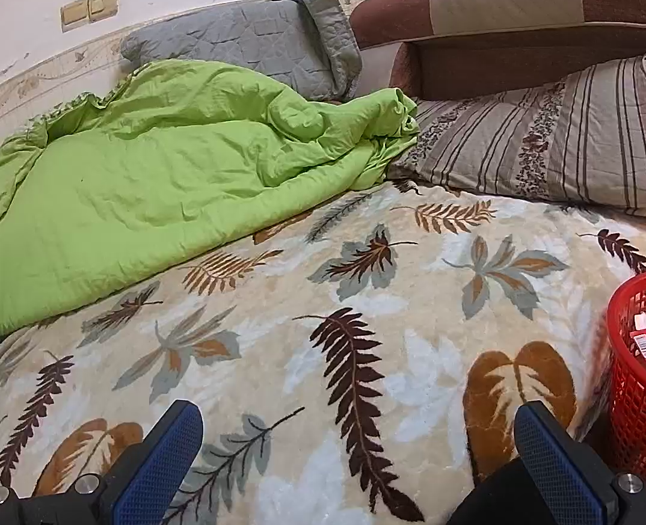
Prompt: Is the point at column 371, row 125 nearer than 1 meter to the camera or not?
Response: yes

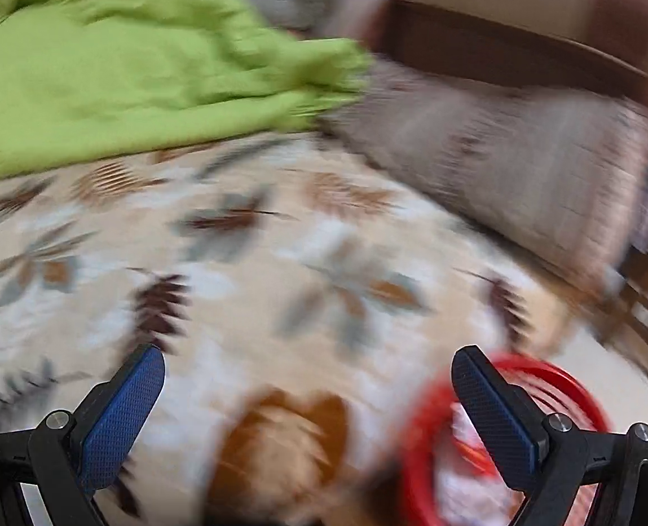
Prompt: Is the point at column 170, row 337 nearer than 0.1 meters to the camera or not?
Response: no

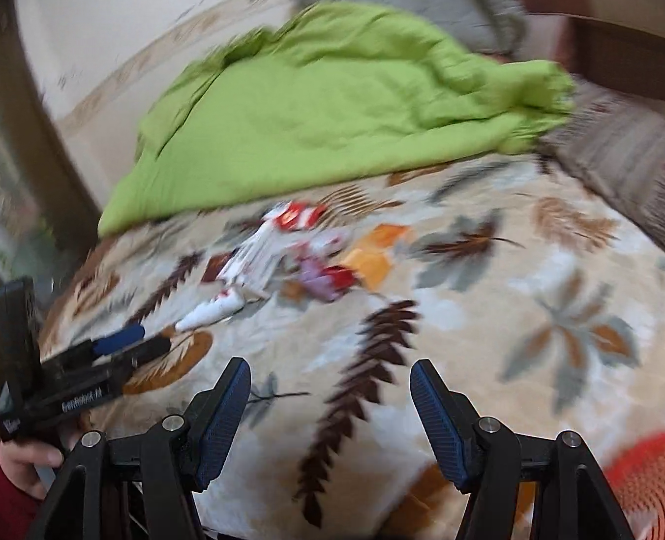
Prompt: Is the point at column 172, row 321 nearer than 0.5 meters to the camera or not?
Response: yes

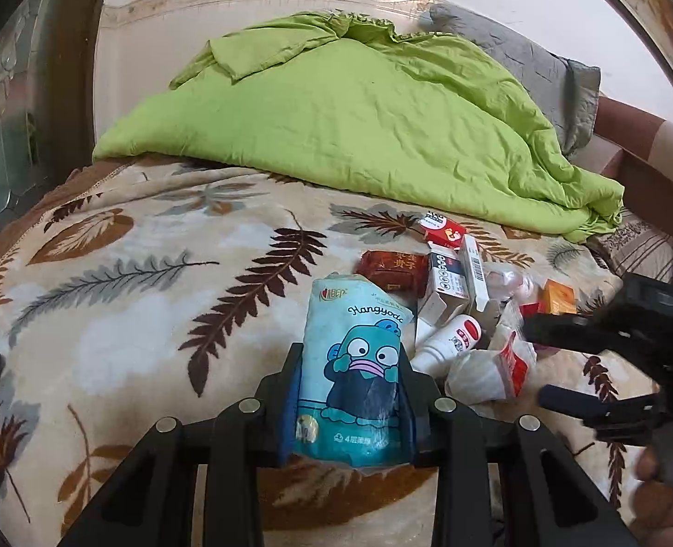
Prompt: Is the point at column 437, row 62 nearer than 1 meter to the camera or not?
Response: yes

